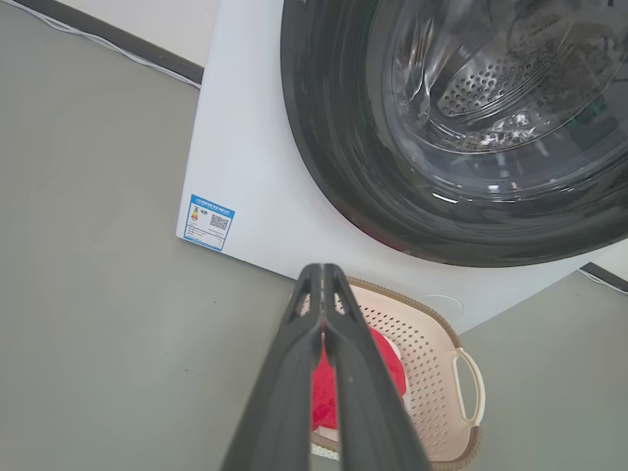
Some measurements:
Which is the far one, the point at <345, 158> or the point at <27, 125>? The point at <27, 125>.
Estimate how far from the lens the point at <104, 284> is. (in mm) Approximately 483 millimetres.
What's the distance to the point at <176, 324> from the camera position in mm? Approximately 488 millimetres.
